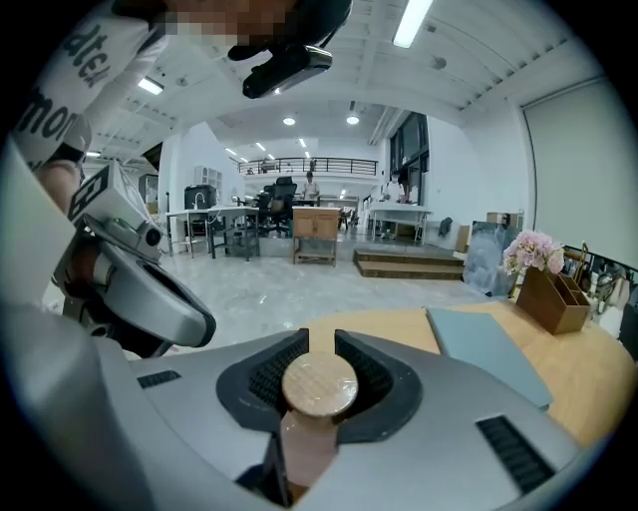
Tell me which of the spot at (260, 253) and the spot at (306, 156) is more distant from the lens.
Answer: the spot at (306, 156)
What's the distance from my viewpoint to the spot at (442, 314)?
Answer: around 0.22 metres
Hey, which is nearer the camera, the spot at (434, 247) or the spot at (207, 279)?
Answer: the spot at (207, 279)
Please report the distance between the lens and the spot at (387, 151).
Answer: around 5.51 metres
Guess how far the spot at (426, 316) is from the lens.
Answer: around 0.23 metres
